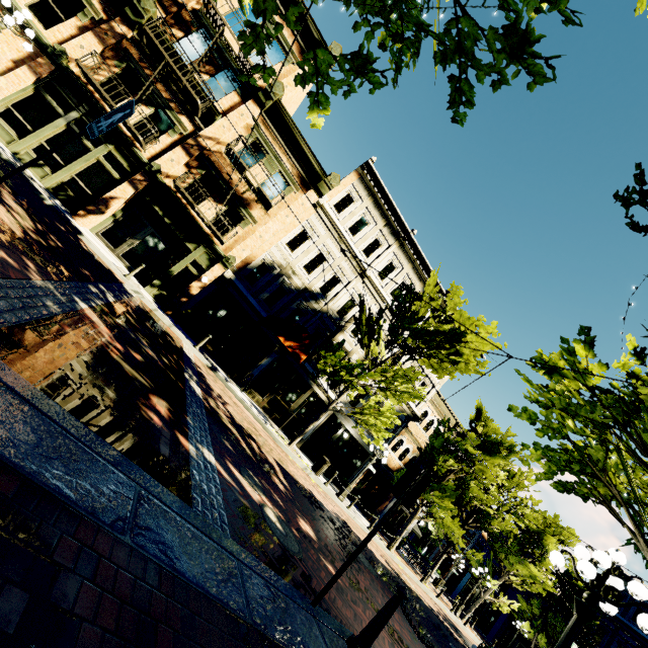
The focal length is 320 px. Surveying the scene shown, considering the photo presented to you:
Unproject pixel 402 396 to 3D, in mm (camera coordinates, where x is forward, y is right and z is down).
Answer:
(16875, 4087, 3771)

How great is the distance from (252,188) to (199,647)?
17114 millimetres

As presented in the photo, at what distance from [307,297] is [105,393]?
15.4m

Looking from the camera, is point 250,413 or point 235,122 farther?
point 235,122

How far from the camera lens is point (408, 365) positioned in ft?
72.4

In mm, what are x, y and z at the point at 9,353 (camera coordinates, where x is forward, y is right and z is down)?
(2861, -2776, 264)

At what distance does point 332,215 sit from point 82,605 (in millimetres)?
18936

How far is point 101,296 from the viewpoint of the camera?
25.1 ft

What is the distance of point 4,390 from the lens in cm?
223

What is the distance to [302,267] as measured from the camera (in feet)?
61.4

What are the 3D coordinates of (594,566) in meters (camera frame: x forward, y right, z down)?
(5.18, 4.33, 3.87)

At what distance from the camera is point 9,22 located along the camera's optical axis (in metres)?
9.93

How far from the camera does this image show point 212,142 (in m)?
15.5

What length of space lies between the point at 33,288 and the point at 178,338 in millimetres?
9270

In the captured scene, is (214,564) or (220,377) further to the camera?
(220,377)

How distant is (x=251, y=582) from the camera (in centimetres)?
300

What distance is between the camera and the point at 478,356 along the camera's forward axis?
1478 cm

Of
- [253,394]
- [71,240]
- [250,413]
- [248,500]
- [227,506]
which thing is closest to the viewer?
[227,506]

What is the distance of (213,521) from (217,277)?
14884 millimetres

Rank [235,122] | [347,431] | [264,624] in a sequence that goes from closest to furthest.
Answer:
[264,624]
[235,122]
[347,431]

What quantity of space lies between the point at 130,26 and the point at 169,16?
1856 mm

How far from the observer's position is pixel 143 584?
1.98 m

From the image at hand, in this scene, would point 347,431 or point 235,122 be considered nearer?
point 235,122
